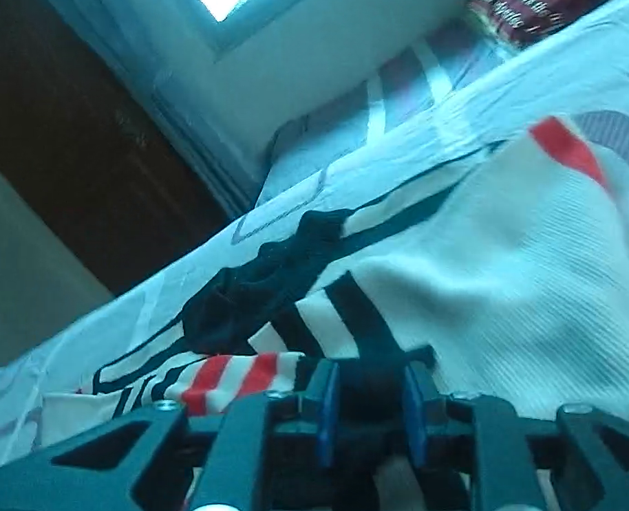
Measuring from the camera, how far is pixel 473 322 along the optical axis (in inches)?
8.04

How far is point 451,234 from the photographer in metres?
0.255

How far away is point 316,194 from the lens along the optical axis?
441mm

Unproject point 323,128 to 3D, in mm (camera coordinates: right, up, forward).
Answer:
(24, 394, 1563)

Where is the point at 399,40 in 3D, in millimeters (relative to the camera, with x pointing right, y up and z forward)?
(284, 756, 1673)

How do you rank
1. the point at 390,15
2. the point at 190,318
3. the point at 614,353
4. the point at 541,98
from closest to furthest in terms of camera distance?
1. the point at 614,353
2. the point at 541,98
3. the point at 190,318
4. the point at 390,15

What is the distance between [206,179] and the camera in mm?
1852

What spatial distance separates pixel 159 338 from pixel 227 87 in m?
1.560

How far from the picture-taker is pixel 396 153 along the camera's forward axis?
0.406 meters

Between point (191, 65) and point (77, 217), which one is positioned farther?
point (77, 217)

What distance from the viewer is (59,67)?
1.766m

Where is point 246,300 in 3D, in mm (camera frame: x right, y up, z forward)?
(-48, -31, 355)

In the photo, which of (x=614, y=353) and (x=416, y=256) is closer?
(x=614, y=353)

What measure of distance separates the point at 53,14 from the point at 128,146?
0.632 meters

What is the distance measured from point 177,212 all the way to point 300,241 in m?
1.801

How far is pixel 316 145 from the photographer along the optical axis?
147.4 cm

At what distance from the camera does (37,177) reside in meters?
2.045

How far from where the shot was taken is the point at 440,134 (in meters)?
0.382

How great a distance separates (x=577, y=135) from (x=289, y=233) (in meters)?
0.240

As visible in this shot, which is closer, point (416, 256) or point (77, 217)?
point (416, 256)

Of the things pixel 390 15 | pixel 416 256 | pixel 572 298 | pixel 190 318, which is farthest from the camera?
pixel 390 15

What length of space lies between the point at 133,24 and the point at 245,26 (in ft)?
1.325

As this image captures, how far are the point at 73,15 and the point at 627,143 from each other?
1.839 metres
